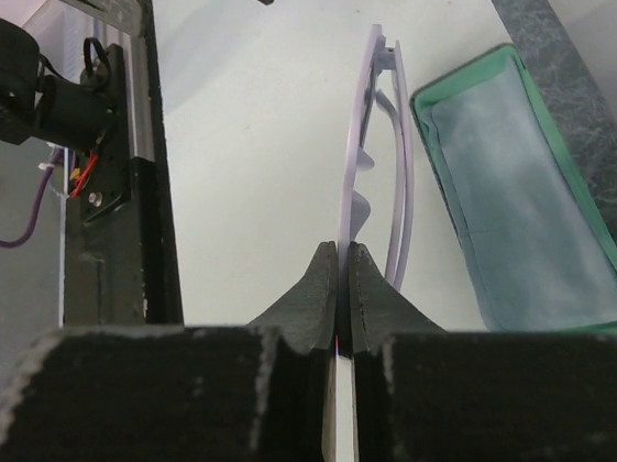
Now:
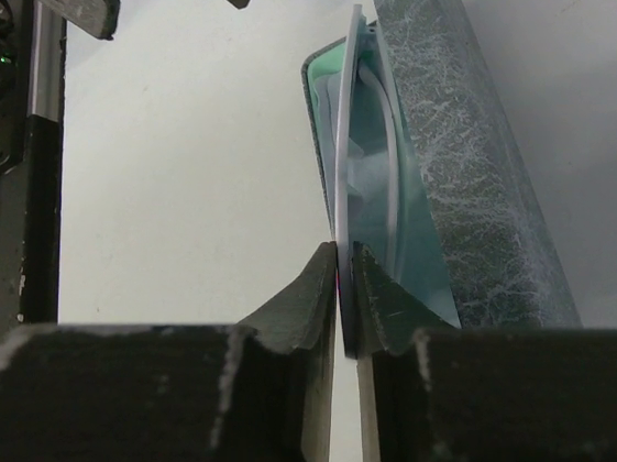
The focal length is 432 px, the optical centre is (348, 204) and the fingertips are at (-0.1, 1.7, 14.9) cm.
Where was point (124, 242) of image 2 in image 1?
[246, 263]
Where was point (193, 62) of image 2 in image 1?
[291, 101]
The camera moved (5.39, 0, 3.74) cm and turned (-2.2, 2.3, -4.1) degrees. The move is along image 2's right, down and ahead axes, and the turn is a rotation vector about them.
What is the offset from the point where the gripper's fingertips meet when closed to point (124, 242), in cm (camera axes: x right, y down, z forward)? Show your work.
Same point in image 1: (246, 263)
Lens distortion: small
Corrected for the turn = (246, 263) rotated by (2.2, -2.3, 4.1) degrees = (225, 239)
Shift in x = 225 - 124 = 101 px
Pixels from centre = 225 - 348 = -123 px
Depth = (focal length × move right - pixels from centre × move ahead) / shift = (432 × 5.39 - (-123) × 3.74) / 101 = (2328.48 - (-460.02)) / 101 = 2788.5 / 101 = 27.6 cm
Right of the camera = (x - centre x) × depth / focal length = (124 - 348) × 27.6 / 432 = -14.3 cm
Down from the camera = (y - centre y) × depth / focal length = (242 - 204) × 27.6 / 432 = 2.4 cm
Offset = (right, down, depth) - fingertips = (-14.3, 2.4, 27.6) - (-0.1, 1.7, 14.9) = (-14.2, 0.7, 12.7) cm
Would closing now pinch that exact spot? no
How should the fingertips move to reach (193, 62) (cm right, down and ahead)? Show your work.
Same point in image 1: (291, 101)
Lens distortion: small
Corrected for the turn = (291, 101) rotated by (2.2, -2.3, 4.1) degrees = (281, 78)
Shift in x = 281 - 193 = 88 px
Pixels from centre = 281 - 348 = -67 px
Depth = (focal length × move right - pixels from centre × move ahead) / shift = (432 × 5.39 - (-67) × 3.74) / 88 = (2328.48 - (-250.58)) / 88 = 2579.06 / 88 = 29.3 cm
Right of the camera ≈ -10.6 cm
Down from the camera ≈ -9.8 cm
Offset = (right, down, depth) - fingertips = (-10.6, -9.8, 29.3) - (-0.1, 1.7, 14.9) = (-10.5, -11.5, 14.4) cm
Would closing now pinch that exact spot? no
